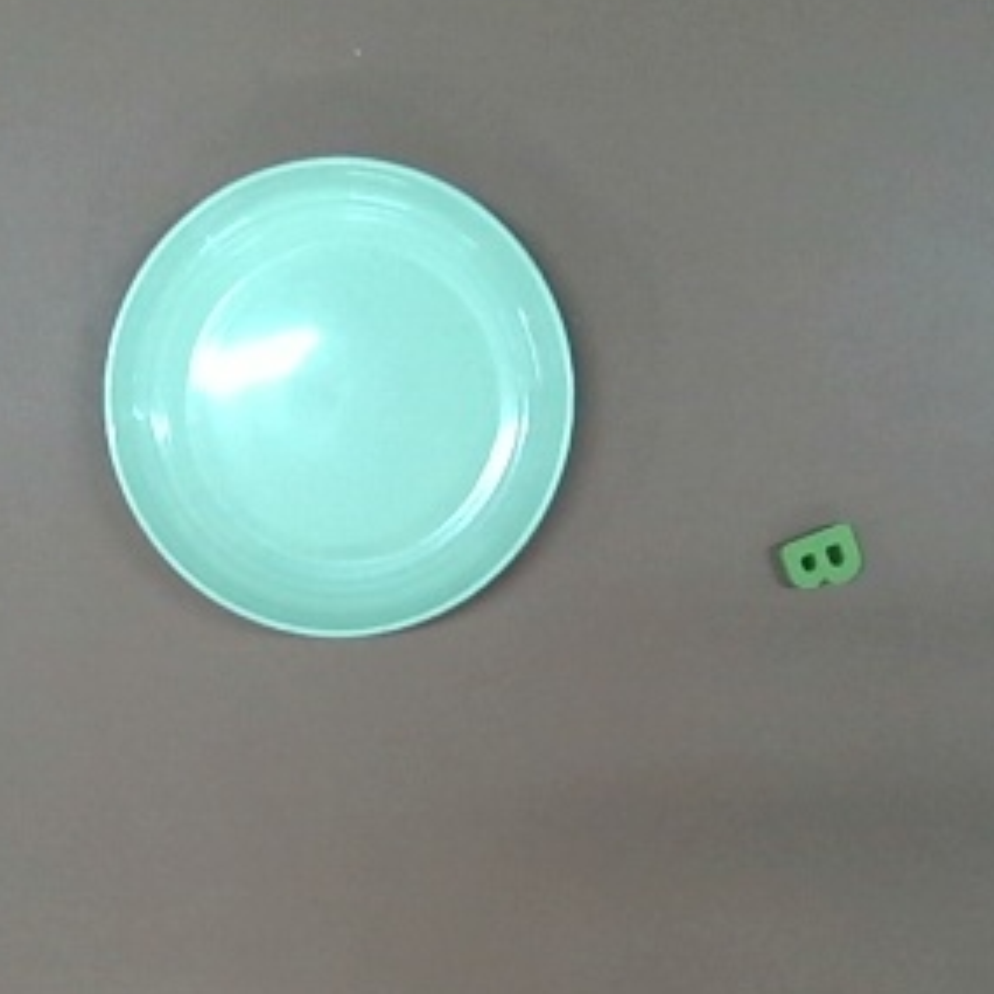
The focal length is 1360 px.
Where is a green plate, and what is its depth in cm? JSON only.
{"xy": [341, 358], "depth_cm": 59.0}
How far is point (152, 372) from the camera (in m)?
0.59
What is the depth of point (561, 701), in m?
0.62
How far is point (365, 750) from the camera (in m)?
0.63
